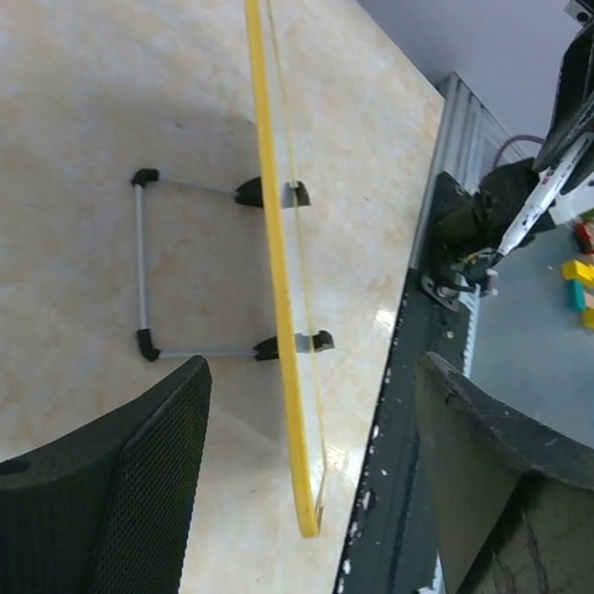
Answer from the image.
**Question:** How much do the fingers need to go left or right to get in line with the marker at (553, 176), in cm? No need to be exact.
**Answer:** 12cm to the right

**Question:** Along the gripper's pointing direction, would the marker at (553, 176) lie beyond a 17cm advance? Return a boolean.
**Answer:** false

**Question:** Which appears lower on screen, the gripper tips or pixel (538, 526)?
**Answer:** pixel (538, 526)

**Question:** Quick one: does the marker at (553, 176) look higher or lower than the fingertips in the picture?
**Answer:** higher

